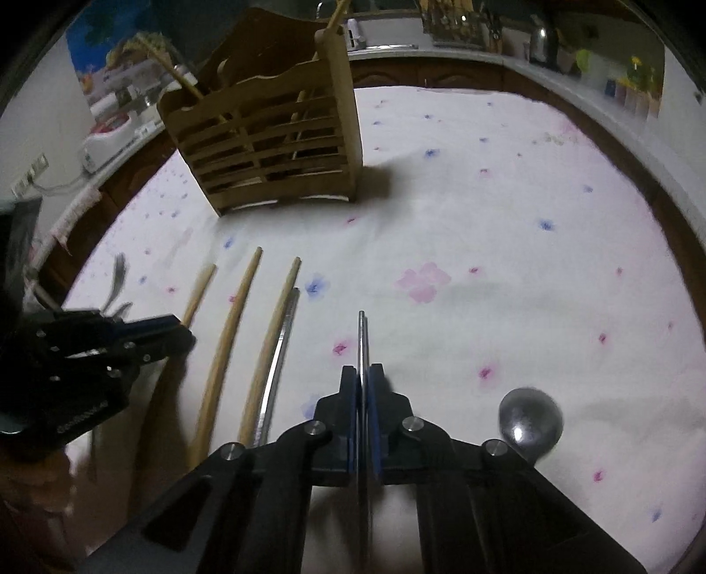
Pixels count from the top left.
[request] By what amount is pixel <468, 239> deeper than pixel <383, 395>?
[reply] ~0.08 m
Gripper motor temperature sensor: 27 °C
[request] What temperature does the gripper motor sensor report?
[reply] The gripper motor sensor reports 27 °C.
[request] How far is the spot located at <529, 419> from where the picture was taken?
[reply] ~0.10 m
[request] Who's closer to the camera, pixel <377, 496> or pixel <411, 440>?
[reply] Pixel <411, 440>
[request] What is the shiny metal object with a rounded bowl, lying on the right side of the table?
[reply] It is a metal spoon.
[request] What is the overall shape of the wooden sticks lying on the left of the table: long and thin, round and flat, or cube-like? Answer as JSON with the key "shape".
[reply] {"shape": "long and thin"}
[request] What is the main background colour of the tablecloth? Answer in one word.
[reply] White
